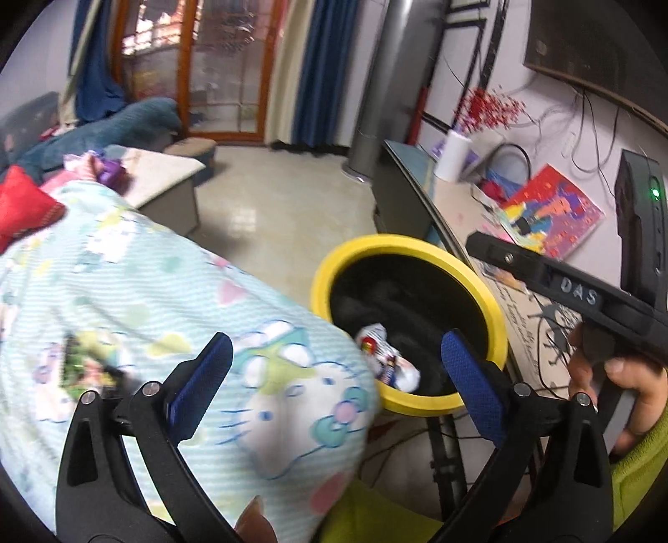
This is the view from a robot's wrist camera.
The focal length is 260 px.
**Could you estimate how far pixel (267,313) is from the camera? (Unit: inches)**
7.8 in

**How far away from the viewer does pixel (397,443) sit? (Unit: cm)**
59.4 cm

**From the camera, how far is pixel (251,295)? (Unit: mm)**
211 mm

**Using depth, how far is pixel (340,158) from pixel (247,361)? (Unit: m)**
2.040 m

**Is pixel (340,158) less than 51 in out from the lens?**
no

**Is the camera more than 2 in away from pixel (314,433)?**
yes

